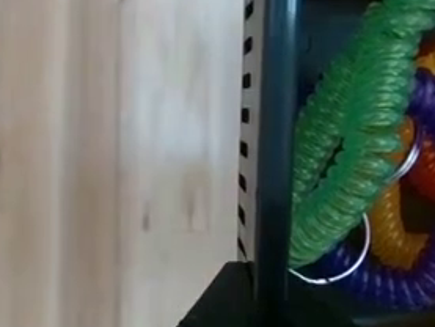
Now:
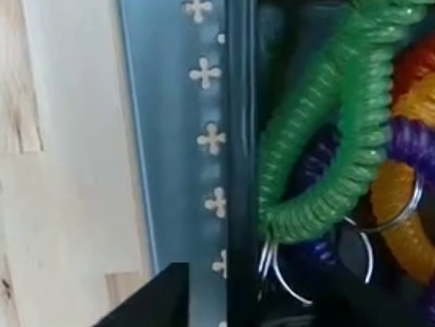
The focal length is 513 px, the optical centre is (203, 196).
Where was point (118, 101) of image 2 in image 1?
hidden
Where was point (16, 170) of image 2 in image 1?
[183, 245]
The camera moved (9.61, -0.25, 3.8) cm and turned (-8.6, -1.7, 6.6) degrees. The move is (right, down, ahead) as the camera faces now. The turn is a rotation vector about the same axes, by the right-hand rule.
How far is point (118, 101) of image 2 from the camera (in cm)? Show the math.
Match in image 1: hidden, so can't triangulate
Depth by eye ≈ 27.5 cm
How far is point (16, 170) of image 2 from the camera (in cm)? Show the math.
Match in image 1: (183, 245)
Lens distortion: small
Without the rotation = (183, 245) rotated by (8.6, 1.7, -6.6) degrees = (200, 169)
Shift in x = 200 − 16 = 184 px
Pixels from centre = 200 − 203 = -3 px
Depth = (focal length × move right − pixels from centre × move ahead) ÷ shift = (513 × 9.61 − (-3) × 3.8) ÷ 184 = (4929.93 − (-11.4)) ÷ 184 = 4941.33 ÷ 184 = 26.9 cm
